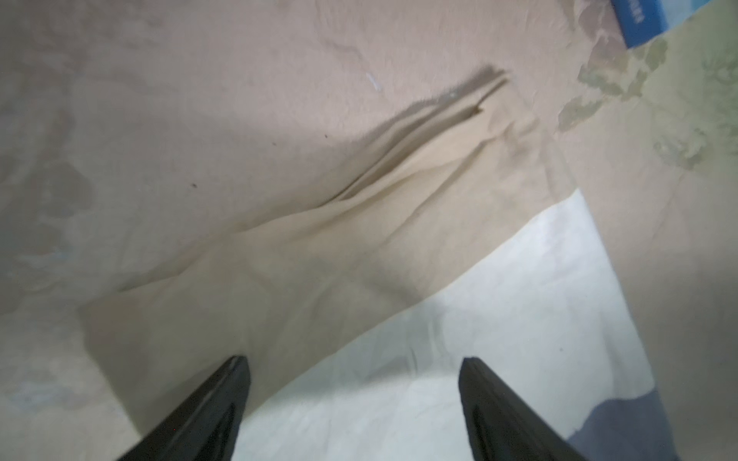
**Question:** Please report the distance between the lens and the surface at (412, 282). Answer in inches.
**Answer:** Its depth is about 4.9 in.

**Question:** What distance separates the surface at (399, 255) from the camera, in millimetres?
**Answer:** Depth: 122 mm.

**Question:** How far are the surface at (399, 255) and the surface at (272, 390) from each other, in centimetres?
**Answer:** Estimated: 7.8 cm.

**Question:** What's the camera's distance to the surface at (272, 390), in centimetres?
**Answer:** 11.2 cm, roughly.

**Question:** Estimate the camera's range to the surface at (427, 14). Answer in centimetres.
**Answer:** It's 12.1 cm away.

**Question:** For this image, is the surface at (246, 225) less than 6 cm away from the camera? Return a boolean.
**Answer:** false

